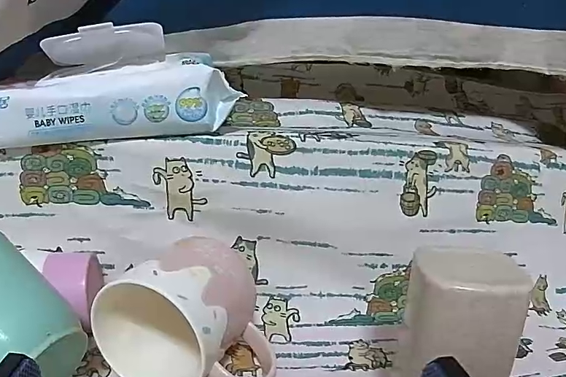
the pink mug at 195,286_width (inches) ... 2.9
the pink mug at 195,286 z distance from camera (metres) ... 0.258
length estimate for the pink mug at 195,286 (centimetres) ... 11.3
